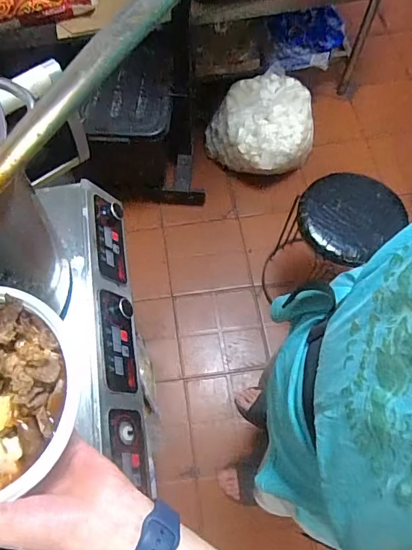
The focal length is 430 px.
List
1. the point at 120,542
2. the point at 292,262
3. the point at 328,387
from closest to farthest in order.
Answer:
1. the point at 120,542
2. the point at 328,387
3. the point at 292,262

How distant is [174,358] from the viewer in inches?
57.96

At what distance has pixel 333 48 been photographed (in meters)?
1.899

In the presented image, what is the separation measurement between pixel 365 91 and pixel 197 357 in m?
1.489

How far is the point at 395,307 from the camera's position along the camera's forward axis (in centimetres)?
32.4

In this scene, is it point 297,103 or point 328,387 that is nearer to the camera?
point 328,387

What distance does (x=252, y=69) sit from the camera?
1.811 meters

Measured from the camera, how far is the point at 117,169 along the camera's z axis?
159.5cm

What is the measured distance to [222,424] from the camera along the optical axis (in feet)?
4.605

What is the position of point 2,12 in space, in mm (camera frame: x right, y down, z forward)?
(-623, -800, 1252)

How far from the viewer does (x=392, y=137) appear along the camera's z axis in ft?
7.197

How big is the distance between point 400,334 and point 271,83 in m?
1.584

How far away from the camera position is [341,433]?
351 millimetres

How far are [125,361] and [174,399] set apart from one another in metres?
0.811

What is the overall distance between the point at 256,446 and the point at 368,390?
1153 millimetres

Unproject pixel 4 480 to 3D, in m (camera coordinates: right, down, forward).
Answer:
(-0.148, 0.151, 0.305)

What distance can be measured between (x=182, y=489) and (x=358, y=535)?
1072 mm

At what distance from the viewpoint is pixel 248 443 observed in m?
1.387

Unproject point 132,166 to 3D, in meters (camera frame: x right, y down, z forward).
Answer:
(-0.285, -0.410, 1.616)

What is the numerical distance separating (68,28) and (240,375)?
4.127 feet

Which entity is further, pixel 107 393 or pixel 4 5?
pixel 4 5

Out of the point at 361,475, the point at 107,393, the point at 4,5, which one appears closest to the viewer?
the point at 361,475
